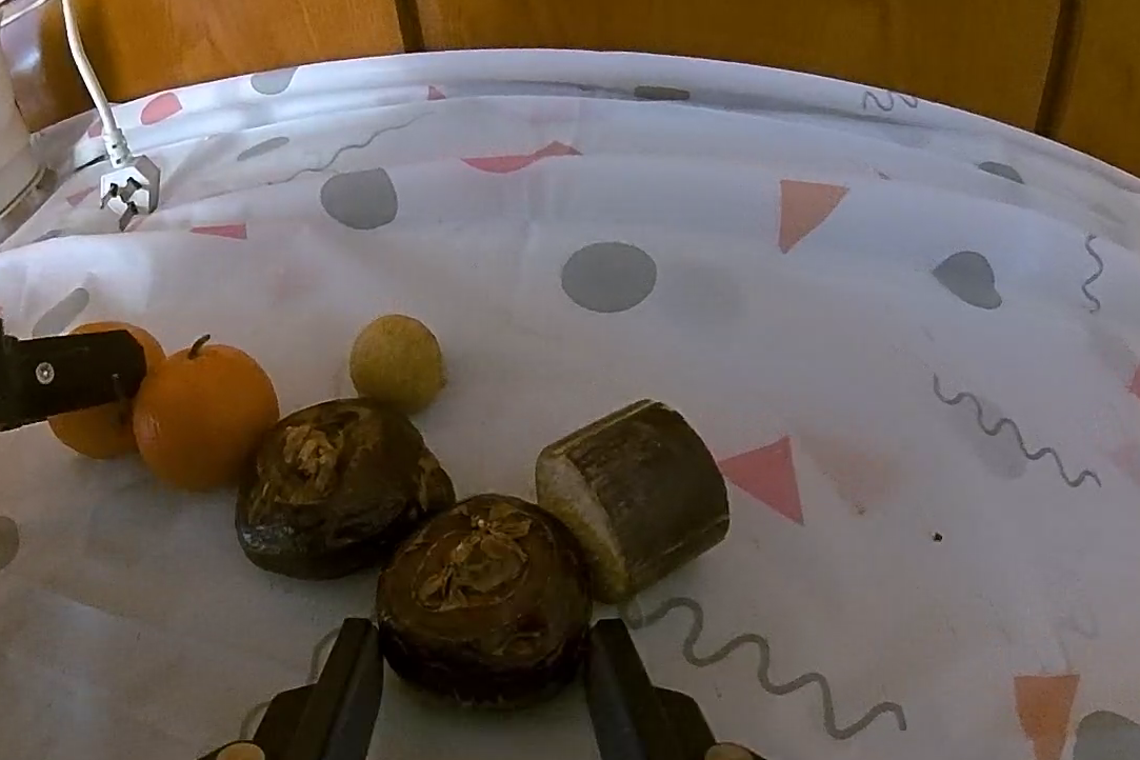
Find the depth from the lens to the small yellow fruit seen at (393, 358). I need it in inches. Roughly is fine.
approximately 6 inches
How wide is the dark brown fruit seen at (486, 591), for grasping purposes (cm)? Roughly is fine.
approximately 4 centimetres
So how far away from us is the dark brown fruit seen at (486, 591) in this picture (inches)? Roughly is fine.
approximately 4 inches
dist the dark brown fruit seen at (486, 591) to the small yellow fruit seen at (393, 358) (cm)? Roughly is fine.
approximately 7 centimetres
